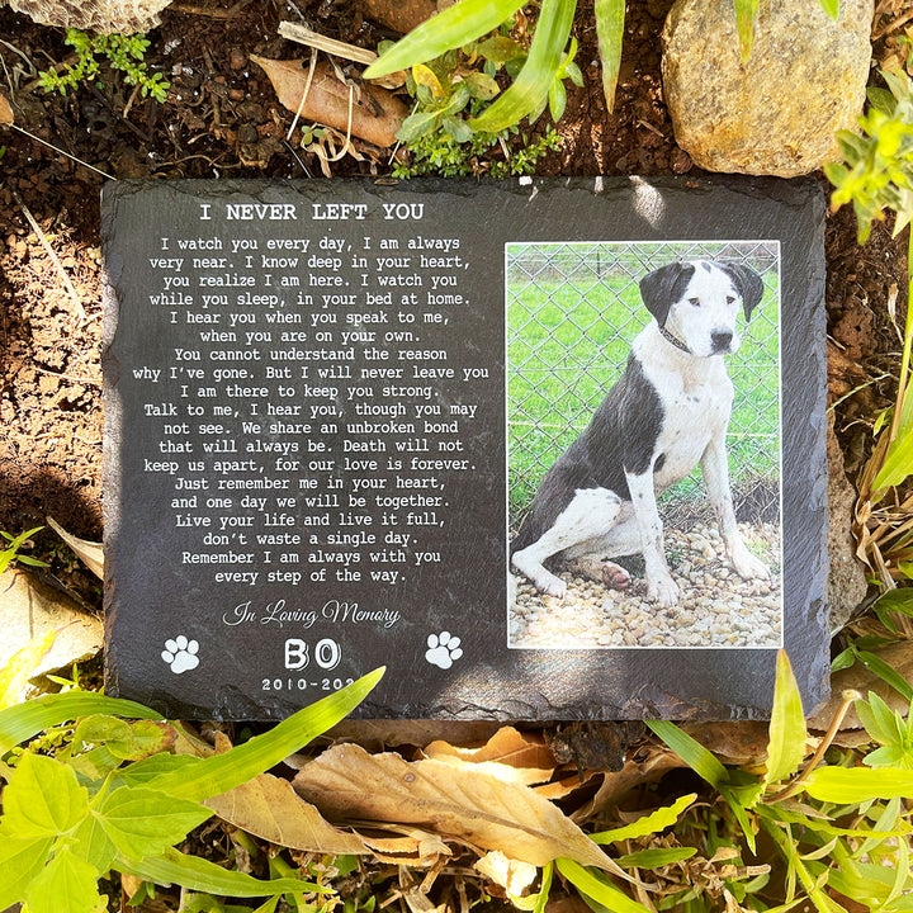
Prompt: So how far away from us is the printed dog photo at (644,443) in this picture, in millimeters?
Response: Approx. 309mm.

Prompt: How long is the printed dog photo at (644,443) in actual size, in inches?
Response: Approx. 4.4in.

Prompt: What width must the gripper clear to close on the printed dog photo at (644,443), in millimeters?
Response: Approx. 75mm.

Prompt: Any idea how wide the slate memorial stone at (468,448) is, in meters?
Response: Approx. 0.200m.

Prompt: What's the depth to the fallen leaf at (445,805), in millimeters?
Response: Approx. 306mm.

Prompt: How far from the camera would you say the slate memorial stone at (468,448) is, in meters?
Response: Approx. 0.308m.

